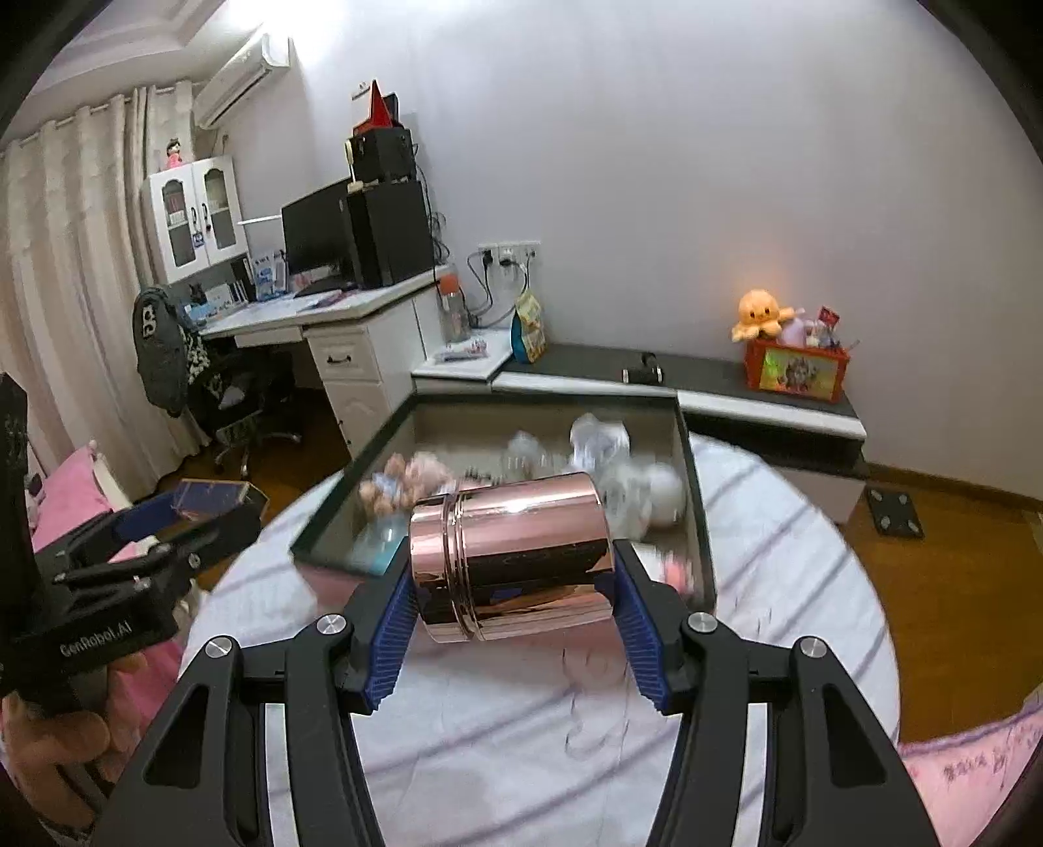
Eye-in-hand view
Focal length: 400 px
- When rendering a z-buffer whose values increase with distance from the camera, which has the larger value, the orange plush at pixel <758, 310> or the rose-gold metal cylinder at pixel <505, 559>? Return JSON.
- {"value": "the orange plush"}
- With the photo rotated by one half turn, is the rose-gold metal cylinder at pixel <505, 559> to the left or right of the orange plush at pixel <758, 310>? Return JSON.
- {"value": "right"}
- If I poke the left side of the orange plush at pixel <758, 310>, as seen in the image, does it move closer to the rose-gold metal cylinder at pixel <505, 559>? Return JSON.
- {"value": "no"}
